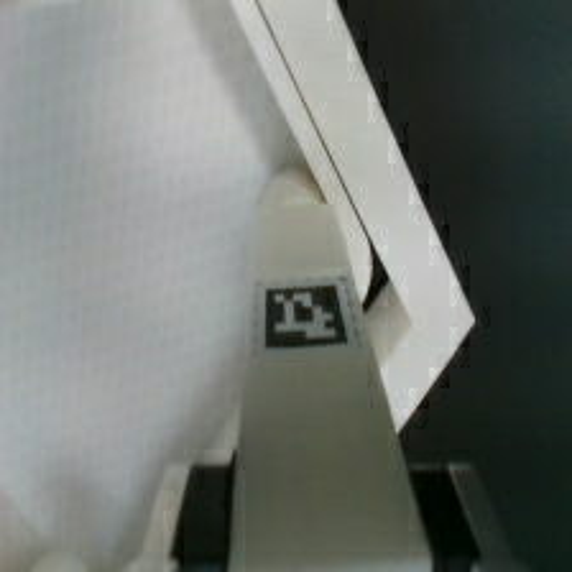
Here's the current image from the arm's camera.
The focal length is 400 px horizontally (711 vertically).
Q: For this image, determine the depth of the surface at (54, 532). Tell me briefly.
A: Approximately 8.2 inches.
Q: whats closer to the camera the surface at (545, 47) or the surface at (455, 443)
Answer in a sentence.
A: The surface at (545, 47) is the nearer one.
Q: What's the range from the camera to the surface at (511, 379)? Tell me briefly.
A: Somewhere near 8.5 inches.
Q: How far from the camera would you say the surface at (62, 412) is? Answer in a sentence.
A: I'd estimate 7.7 inches.
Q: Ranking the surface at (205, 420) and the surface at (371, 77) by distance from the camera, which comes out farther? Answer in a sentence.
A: The surface at (205, 420) is further away.
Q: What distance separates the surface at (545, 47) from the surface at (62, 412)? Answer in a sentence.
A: The distance is about 9.6 inches.
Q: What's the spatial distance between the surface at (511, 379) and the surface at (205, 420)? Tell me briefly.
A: 6.4 inches or so.
